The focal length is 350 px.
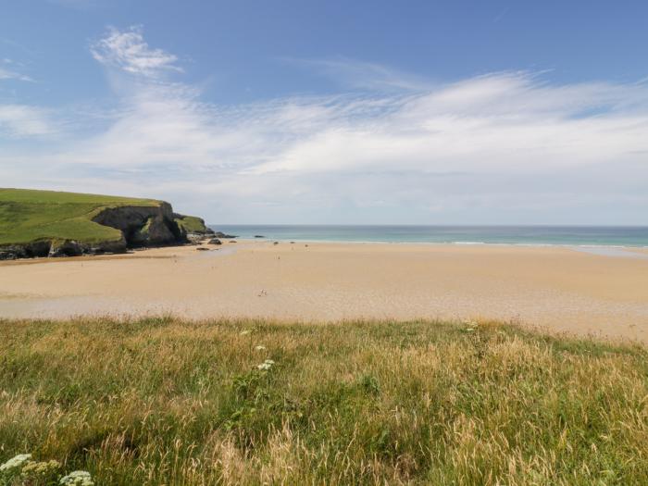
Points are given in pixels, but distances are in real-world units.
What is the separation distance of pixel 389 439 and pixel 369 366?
2385 mm

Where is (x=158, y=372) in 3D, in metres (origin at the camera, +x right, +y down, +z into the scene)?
(-2.88, 2.26, 6.03)

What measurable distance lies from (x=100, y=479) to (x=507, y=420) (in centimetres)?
385

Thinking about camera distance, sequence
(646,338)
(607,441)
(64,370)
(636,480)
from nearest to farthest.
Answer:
(636,480) < (607,441) < (64,370) < (646,338)

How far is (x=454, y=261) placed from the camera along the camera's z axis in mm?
40375

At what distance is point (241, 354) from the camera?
7496mm

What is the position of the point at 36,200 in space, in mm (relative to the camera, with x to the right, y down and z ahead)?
(-53094, -7866, 63844)

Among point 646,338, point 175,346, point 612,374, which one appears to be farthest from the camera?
point 646,338

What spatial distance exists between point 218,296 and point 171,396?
1602cm

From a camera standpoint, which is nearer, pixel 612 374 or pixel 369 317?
pixel 612 374

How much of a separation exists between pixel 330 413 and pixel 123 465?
2.06m

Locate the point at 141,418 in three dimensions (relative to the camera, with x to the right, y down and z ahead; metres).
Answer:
(-2.10, 2.02, 3.98)

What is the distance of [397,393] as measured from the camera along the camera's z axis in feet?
15.9

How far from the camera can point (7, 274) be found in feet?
94.1

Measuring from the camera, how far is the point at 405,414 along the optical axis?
400cm

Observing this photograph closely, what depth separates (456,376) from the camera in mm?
5262

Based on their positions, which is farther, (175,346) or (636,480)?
(175,346)

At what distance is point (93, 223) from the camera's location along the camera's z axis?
178 ft

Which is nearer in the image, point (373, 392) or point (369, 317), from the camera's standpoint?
point (373, 392)

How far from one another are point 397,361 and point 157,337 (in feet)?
22.9

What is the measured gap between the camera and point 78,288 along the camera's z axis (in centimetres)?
2306

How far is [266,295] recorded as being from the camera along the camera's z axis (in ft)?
68.6

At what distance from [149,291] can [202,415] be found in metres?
20.6
